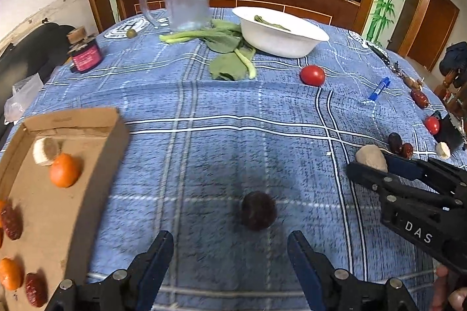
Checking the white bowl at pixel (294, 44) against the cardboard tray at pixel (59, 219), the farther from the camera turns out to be the white bowl.
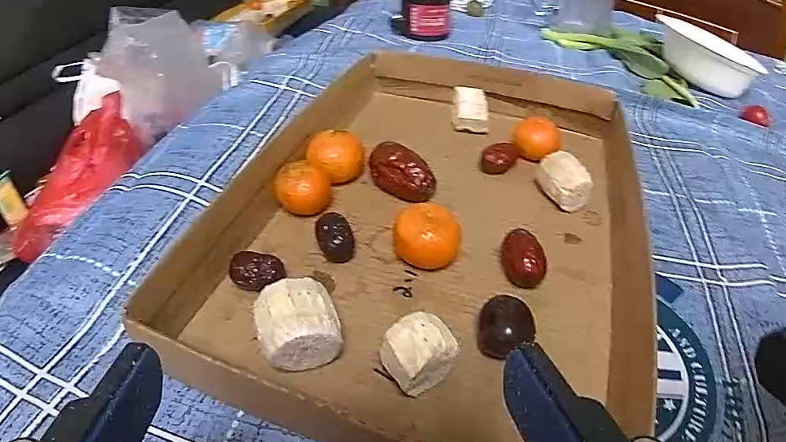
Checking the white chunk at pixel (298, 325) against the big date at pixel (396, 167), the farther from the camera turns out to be the big date.
